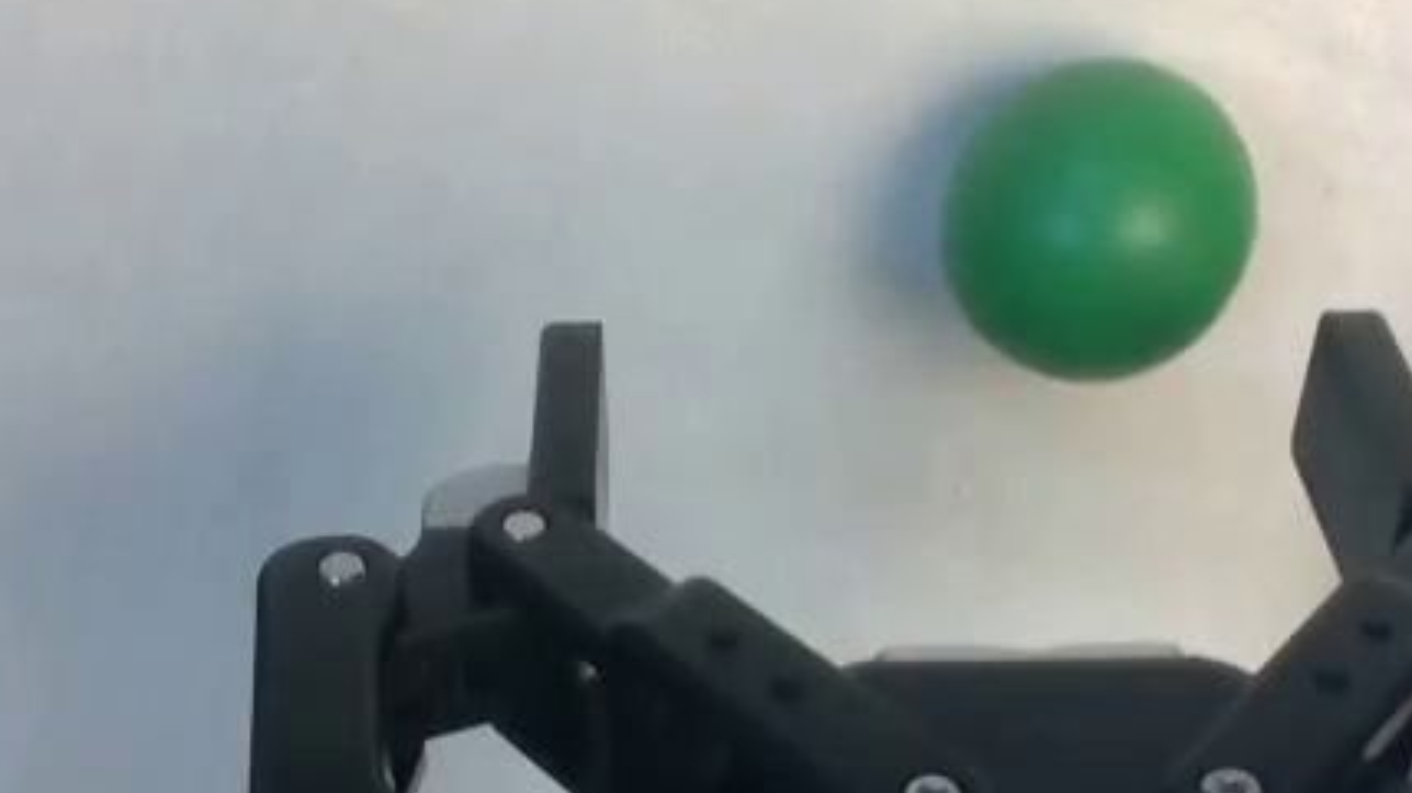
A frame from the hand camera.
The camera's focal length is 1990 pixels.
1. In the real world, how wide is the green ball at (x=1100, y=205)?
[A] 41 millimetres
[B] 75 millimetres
A
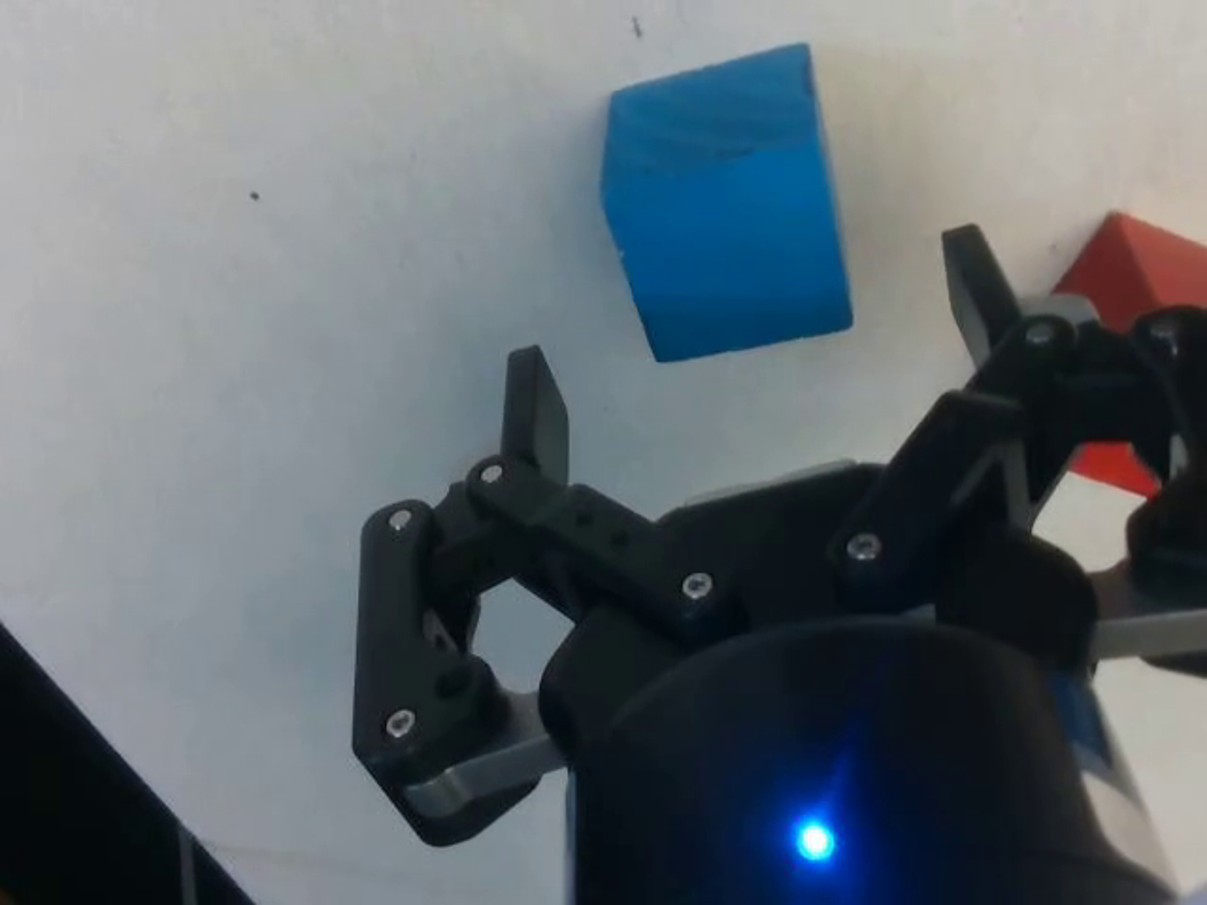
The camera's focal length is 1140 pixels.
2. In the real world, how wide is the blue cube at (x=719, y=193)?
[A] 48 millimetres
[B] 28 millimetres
A
